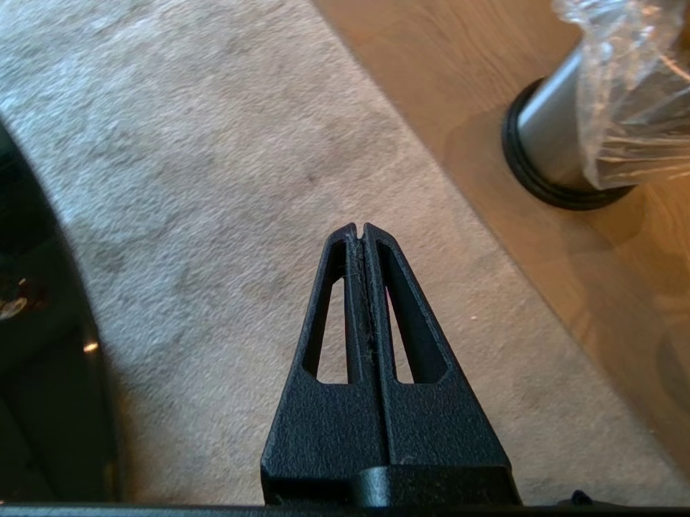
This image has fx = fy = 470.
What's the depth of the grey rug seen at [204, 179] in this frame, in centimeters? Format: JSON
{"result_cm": 74.4}

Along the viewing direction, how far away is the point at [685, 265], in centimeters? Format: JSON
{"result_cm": 75.9}

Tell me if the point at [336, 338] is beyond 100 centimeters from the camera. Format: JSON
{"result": false}

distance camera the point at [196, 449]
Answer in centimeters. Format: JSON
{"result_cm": 65.4}

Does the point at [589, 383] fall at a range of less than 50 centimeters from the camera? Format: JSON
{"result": false}

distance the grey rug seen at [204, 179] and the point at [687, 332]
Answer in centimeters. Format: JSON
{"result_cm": 78.1}

